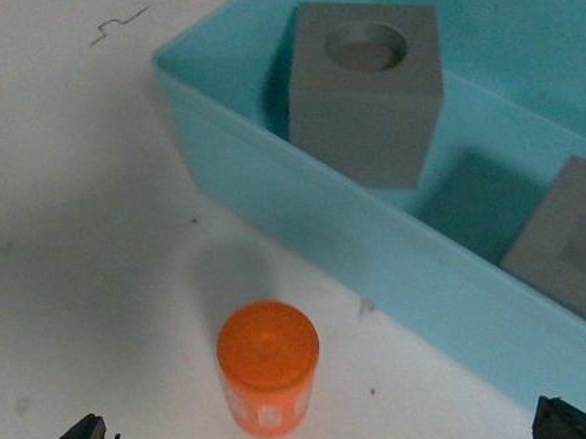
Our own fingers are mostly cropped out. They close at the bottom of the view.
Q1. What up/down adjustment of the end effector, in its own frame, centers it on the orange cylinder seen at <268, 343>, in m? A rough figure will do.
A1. Down 0.07 metres

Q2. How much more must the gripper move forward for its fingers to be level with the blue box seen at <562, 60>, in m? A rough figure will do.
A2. Around 0.33 metres

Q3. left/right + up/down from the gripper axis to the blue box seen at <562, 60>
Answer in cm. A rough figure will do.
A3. Right 21 centimetres, up 3 centimetres

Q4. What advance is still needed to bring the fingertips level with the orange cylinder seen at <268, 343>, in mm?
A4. Around 121 millimetres

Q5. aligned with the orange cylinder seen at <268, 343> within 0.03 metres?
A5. No

